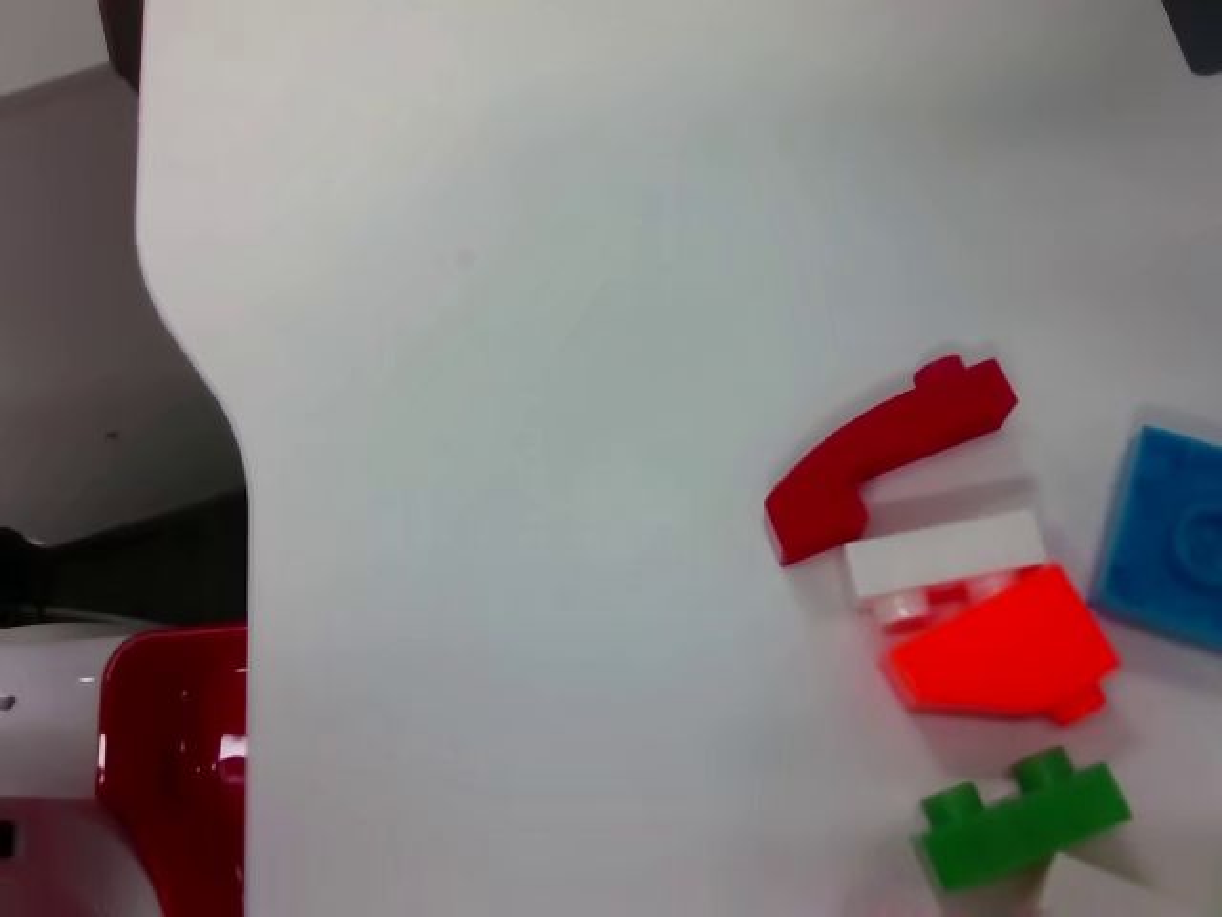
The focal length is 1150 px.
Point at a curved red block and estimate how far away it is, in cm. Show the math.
Location: (884, 461)
Edge pixels: (775, 540), (999, 365)
Size in pixels = √((999 - 775)² + (540 - 365)²) = 284 px
True size ≈ 4.9 cm
Distance from the camera = focal length × true size / size in pixels = 1150 × 4.9 / 284 = 19.8 cm
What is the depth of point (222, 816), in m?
0.703
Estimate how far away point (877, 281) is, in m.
0.222
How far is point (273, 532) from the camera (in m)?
0.220
